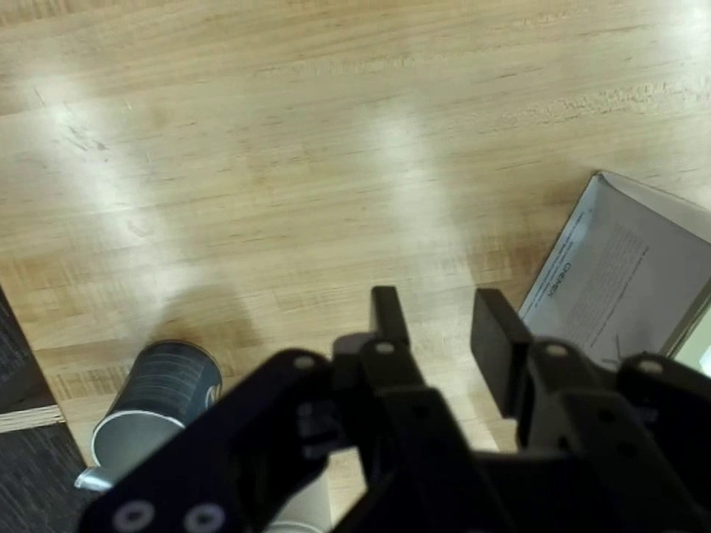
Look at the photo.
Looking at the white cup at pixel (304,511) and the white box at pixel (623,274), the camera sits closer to the white box.
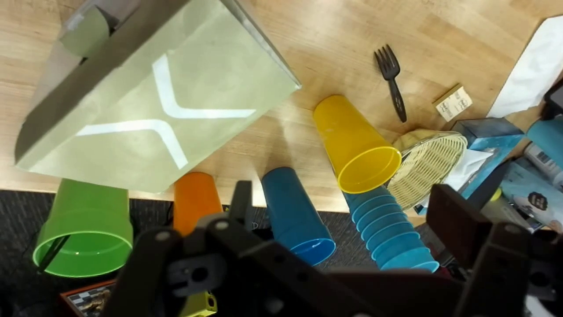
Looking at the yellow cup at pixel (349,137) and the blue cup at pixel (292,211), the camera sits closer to the yellow cup.
